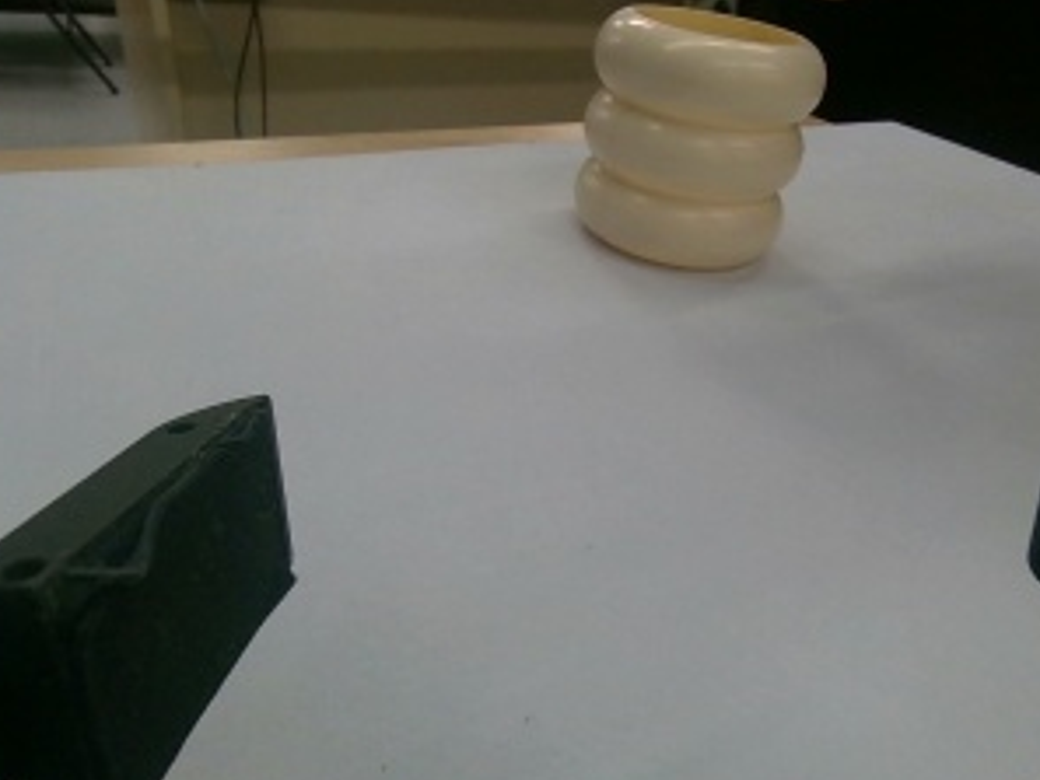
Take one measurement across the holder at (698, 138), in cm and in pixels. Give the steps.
Real size ≈ 9.5 cm
Edge pixels: (588, 122), (798, 157)
Size in the image = √((798 − 588)² + (157 − 122)²) = 213 px
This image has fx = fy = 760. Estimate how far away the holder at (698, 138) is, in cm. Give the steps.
Distance = focal length × real size / size in the image = 760 × 9.5 / 213 = 33.9 cm
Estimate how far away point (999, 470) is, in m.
0.258
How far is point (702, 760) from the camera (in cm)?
15.5
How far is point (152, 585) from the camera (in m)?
0.064
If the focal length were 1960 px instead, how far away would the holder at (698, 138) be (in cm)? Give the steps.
Distance = focal length × real size / size in the image = 1960 × 9.5 / 213 = 87.4 cm
